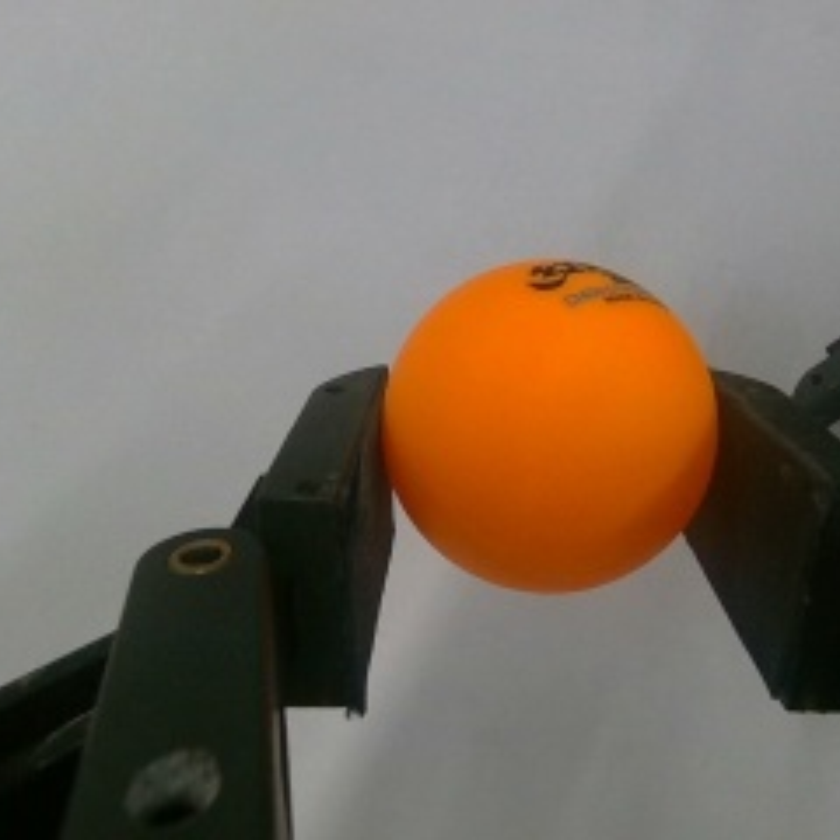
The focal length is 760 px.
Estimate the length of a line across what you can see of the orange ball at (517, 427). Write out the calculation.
Physical size ≈ 3.9 cm
Opposite edges: (383, 427), (715, 427)
Apparent size = 715 - 383 = 332 px
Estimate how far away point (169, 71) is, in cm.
23.8
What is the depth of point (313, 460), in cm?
8.1
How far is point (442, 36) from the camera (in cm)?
26.6
